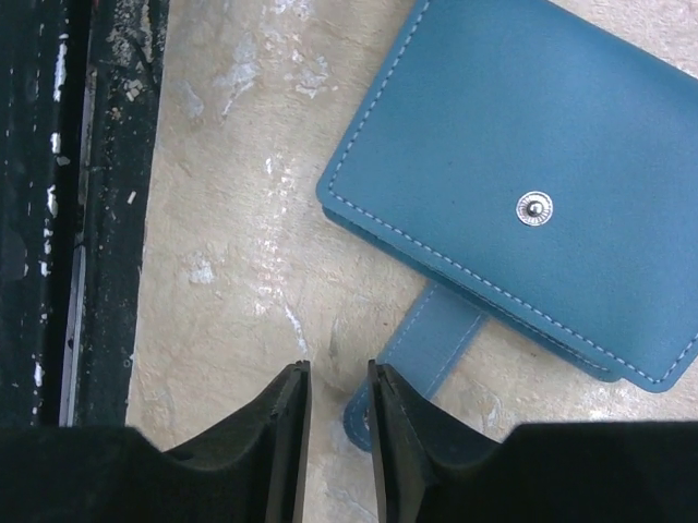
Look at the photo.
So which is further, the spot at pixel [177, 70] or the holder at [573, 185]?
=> The spot at pixel [177, 70].
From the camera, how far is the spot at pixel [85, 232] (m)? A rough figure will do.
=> 0.19 m.
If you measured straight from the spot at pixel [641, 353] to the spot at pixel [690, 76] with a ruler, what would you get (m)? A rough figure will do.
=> 0.07 m.
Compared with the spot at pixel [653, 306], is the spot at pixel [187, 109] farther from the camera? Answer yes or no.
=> Yes.
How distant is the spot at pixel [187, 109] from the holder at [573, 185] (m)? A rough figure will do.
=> 0.12 m.
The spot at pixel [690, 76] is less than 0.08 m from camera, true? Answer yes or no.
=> No.
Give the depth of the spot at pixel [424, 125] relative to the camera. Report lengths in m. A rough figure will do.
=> 0.12 m.
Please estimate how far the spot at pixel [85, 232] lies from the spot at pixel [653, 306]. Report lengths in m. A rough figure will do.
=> 0.20 m.
